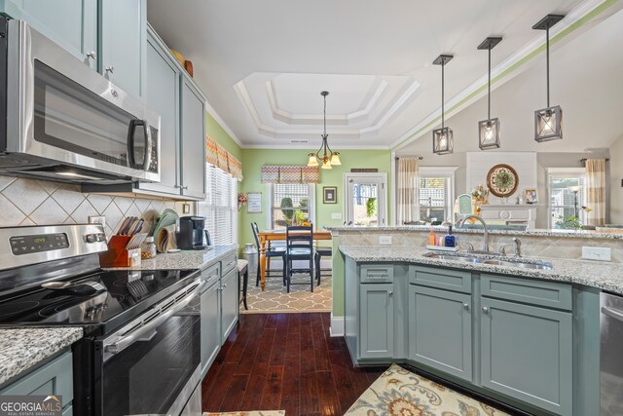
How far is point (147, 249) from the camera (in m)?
1.966
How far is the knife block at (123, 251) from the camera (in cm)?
170.0
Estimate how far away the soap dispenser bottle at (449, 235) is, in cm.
240.6
